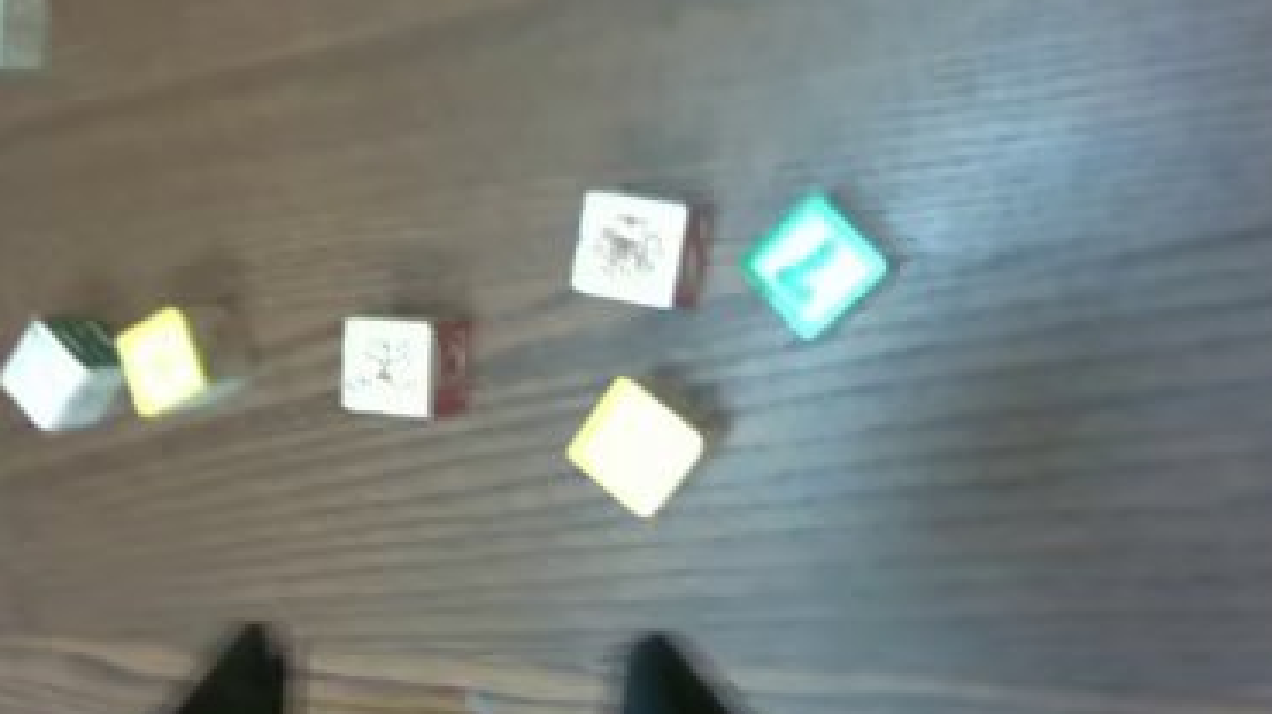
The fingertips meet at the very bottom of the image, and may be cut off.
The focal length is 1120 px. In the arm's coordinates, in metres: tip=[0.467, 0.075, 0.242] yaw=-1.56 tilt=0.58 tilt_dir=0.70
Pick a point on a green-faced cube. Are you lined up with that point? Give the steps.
Green-faced cube: pixel (818, 263)
Where the gripper would land: (816, 402)
Error right in the image ≈ 0.004 m
Error up in the image ≈ 0.040 m
Image right, in the arm's axes = (cos(yaw), sin(yaw)) = (cos(-1.56), sin(-1.56)) = (0.011, -1.000)
Image up, in the arm's axes = (-sin(yaw), cos(yaw)) = (1.000, 0.011)
Move = error right · image right + error up · image up = 0.004 · (0.011, -1.000) + 0.040 · (1.000, 0.011) = (0.040, -0.004) m
Target = tip + move = (0.467, 0.075) + (0.040, -0.004) = (0.507, 0.071) m
Distance to move = √(0.040² + (-0.004)²) = 0.040 m
Lined up (within 0.02 m)? 0.040 ≥ 0.02, so no
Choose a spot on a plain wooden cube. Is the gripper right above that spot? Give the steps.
Plain wooden cube: pixel (405, 353)
Where the gripper would land: (816, 402)
Error right in the image ≈ -0.121 m
Error up in the image ≈ 0.012 m
Image right, in the arm's axes = (cos(yaw), sin(yaw)) = (cos(-1.56), sin(-1.56)) = (0.011, -1.000)
Image up, in the arm's axes = (-sin(yaw), cos(yaw)) = (1.000, 0.011)
Move = error right · image right + error up · image up = -0.121 · (0.011, -1.000) + 0.012 · (1.000, 0.011) = (0.011, 0.121) m
Target = tip + move = (0.467, 0.075) + (0.011, 0.121) = (0.478, 0.196) m
Distance to move = √(0.011² + 0.121²) = 0.121 m
Lined up (within 0.02 m)? 0.121 ≥ 0.02, so no
